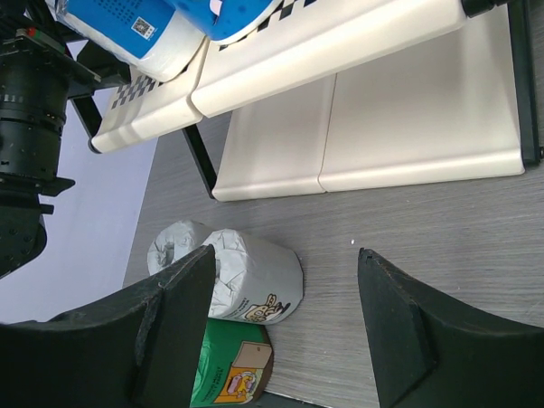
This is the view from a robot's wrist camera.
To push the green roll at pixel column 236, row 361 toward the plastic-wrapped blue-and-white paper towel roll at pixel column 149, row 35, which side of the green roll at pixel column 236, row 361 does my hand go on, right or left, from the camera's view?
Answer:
Right.
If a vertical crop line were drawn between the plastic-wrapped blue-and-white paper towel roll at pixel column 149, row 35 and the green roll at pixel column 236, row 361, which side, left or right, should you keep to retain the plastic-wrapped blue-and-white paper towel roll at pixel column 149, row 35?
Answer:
Left.
